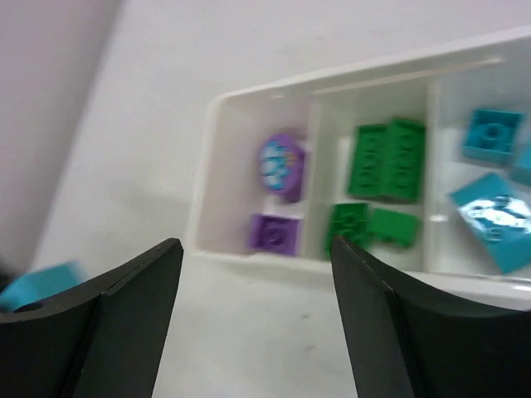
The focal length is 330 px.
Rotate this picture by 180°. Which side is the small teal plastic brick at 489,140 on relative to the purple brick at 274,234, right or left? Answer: Left
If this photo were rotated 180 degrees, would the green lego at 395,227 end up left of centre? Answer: Yes
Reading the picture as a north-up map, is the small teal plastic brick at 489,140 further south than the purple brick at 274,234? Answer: No
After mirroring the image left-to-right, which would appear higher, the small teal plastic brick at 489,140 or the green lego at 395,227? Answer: The small teal plastic brick
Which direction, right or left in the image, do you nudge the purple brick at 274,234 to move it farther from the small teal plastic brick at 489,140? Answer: Left
